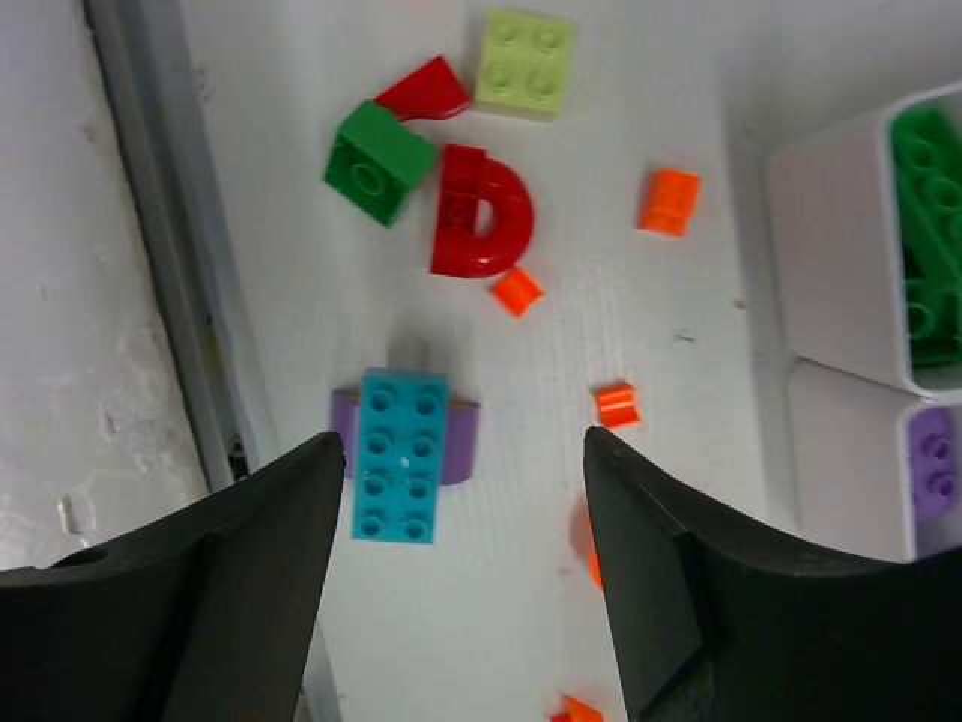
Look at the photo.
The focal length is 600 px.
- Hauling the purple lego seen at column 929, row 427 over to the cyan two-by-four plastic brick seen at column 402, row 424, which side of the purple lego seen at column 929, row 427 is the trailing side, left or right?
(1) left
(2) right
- (2)
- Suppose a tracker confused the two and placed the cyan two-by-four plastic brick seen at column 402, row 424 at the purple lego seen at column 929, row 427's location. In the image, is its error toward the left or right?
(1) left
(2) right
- (2)
